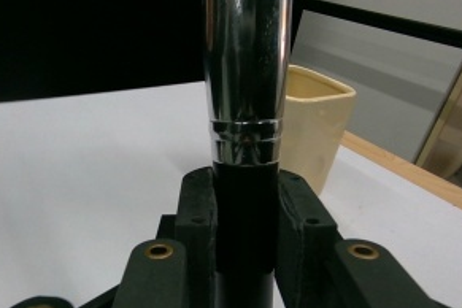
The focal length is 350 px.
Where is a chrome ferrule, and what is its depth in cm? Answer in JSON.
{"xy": [248, 13], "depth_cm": 6.7}
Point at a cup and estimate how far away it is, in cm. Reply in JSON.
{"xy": [318, 116], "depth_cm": 25.2}
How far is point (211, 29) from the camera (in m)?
0.066
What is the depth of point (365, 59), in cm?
142.3
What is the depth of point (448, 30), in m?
0.927
